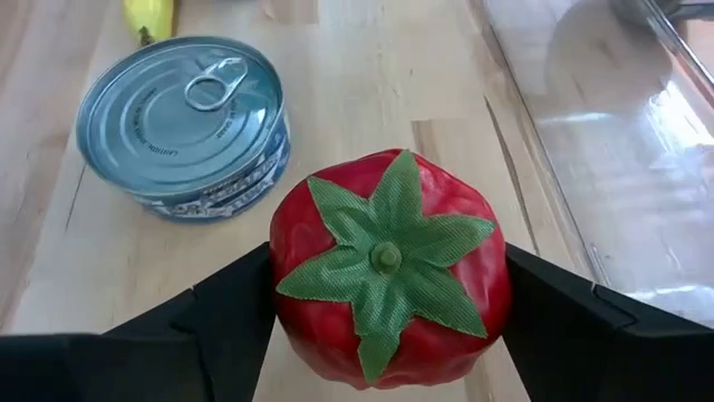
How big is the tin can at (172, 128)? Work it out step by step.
True size ≈ 8.6 cm
Endpoints: (77, 128), (288, 128)
Size in pixels = 288 − 77 = 211 px
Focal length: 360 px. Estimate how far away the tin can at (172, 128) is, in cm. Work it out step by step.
Depth = focal length × true size / size in pixels = 360 × 8.6 / 211 = 14.7 cm
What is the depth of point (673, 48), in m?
0.218
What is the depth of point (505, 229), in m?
0.165
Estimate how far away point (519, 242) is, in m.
0.162
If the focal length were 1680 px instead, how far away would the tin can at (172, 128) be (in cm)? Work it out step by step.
Depth = focal length × true size / size in pixels = 1680 × 8.6 / 211 = 68.5 cm
